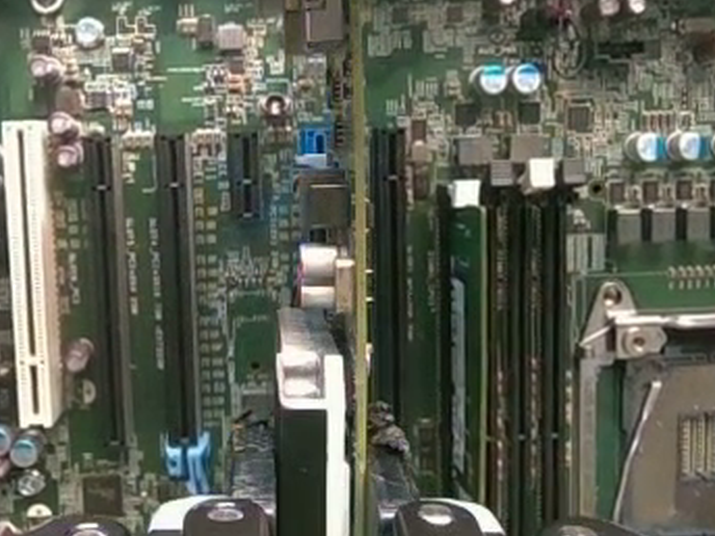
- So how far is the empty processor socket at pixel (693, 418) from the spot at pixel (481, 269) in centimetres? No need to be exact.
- I get 10 centimeters.
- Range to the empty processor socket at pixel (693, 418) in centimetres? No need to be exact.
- It's roughly 26 centimeters from the lens.
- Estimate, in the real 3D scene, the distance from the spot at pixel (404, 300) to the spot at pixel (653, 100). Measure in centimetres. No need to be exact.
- It's about 9 centimeters.
